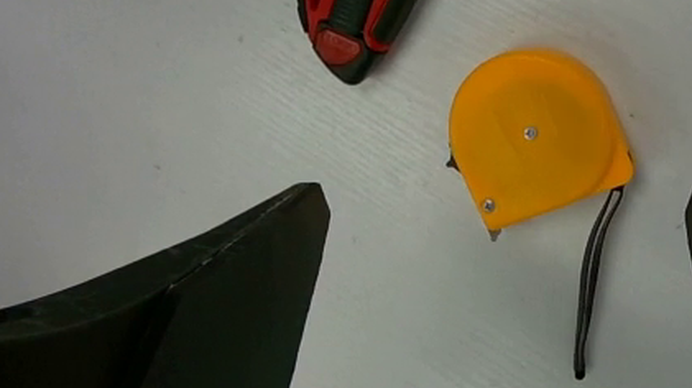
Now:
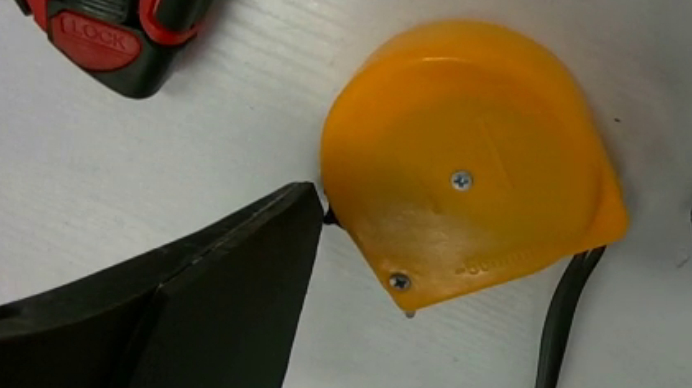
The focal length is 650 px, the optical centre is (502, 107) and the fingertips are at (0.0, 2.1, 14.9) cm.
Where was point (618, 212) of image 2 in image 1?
[626, 165]
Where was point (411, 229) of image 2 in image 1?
[499, 166]
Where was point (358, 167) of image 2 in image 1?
[471, 124]
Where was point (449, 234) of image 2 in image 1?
[521, 171]
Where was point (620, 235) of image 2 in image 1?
[627, 182]
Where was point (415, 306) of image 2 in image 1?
[496, 226]
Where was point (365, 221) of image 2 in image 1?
[472, 160]
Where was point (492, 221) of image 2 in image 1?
[546, 163]
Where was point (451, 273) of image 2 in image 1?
[520, 201]
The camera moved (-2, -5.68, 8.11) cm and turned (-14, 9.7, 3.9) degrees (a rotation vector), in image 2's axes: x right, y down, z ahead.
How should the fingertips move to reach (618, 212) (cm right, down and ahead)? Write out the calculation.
Match in image 1: (626, 165)
Lens distortion: small
With the camera's turn undone = (626, 165) rotated by (14, -9.7, -3.9) degrees = (513, 1)
Disparity in y = 1 - 212 = -211 px
Pixels from centre = 1 - 107 = -106 px
Depth = (focal length * move down - pixels from centre * move ahead) / disparity = (650 * (-5.68) - (-106) * 8.11) / (-211) = (-3692 - (-859.66)) / (-211) = -2832.34 / (-211) = 13.4 cm
Right of the camera = (x - centre x) * depth / focal length = (618 - 502) * 13.4 / 650 = 2.4 cm
Down from the camera = (y - centre y) * depth / focal length = (212 - 107) * 13.4 / 650 = 2.2 cm
From the fingertips = (right, down, depth) - fingertips = (2.4, 2.2, 13.4) - (0.0, 2.1, 14.9) = (2.4, 0.1, -1.5) cm
Between the fingers? maybe
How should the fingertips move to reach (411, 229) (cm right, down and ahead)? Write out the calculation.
Match in image 1: (499, 166)
Lens distortion: small
With the camera's turn undone = (499, 166) rotated by (14, -9.7, -3.9) degrees = (385, 10)
Disparity in y = 10 - 229 = -219 px
Pixels from centre = 10 - 107 = -97 px
Depth = (focal length * move down - pixels from centre * move ahead) / disparity = (650 * (-5.68) - (-97) * 8.11) / (-219) = (-3692 - (-786.67)) / (-219) = -2905.33 / (-219) = 13.3 cm
Right of the camera = (x - centre x) * depth / focal length = (411 - 502) * 13.3 / 650 = -1.9 cm
Down from the camera = (y - centre y) * depth / focal length = (229 - 107) * 13.3 / 650 = 2.5 cm
From the fingertips = (right, down, depth) - fingertips = (-1.9, 2.5, 13.3) - (0.0, 2.1, 14.9) = (-1.9, 0.4, -1.6) cm
Between the fingers? maybe
